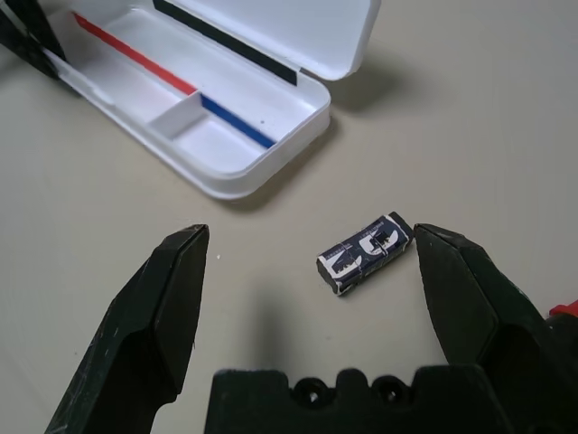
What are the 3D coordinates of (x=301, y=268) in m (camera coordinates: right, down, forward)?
(0.008, 0.023, 0.162)

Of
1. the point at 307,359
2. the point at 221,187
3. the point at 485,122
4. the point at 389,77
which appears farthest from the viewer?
the point at 389,77

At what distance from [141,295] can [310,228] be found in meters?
0.102

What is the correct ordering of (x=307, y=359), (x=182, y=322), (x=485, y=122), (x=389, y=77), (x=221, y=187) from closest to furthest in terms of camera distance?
(x=182, y=322)
(x=307, y=359)
(x=221, y=187)
(x=485, y=122)
(x=389, y=77)

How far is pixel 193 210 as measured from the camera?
0.592ft

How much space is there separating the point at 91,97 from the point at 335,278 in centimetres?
18.4

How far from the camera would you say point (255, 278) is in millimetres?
161

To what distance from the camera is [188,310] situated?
99 millimetres

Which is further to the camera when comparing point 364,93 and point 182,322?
point 364,93

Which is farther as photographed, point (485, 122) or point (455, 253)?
point (485, 122)

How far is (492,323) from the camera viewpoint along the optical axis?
7.6 centimetres

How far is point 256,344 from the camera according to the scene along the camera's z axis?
5.80 inches

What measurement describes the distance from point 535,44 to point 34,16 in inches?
12.25

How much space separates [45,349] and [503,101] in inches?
10.37

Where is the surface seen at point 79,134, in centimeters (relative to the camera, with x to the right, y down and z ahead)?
(-12.2, -5.0, 21.3)

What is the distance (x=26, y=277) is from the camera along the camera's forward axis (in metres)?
0.169

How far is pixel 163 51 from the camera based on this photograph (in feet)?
0.808

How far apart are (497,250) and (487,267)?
0.083m

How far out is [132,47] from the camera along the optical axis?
23.6cm

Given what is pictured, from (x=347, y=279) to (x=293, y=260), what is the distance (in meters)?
0.028

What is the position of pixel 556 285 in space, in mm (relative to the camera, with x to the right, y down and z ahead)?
(115, 28, 147)

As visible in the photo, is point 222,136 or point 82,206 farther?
point 222,136

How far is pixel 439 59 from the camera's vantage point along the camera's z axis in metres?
0.224
